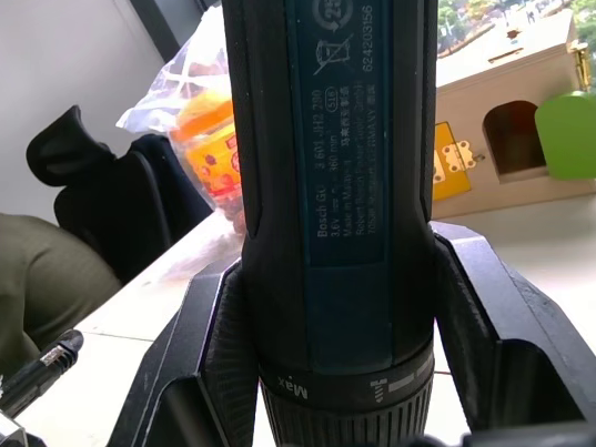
Please verify whether the lens is less than 1.1 in from the point at (457, 292). Answer yes or no.
=> No
Straight-line distance, the point at (457, 292) to the point at (281, 306), in inches? A rough figure will do. Number only.
=> 1
I need to know if the point at (303, 118) is closer than 5.2 in to the camera. Answer yes or no.
=> Yes
Which of the point at (360, 103) and the point at (484, 205) is at the front, depth-wise?
=> point at (360, 103)
How far into the scene is the point at (281, 306), counting from the camera, in inches? A rough figure will do. Number only.
=> 3
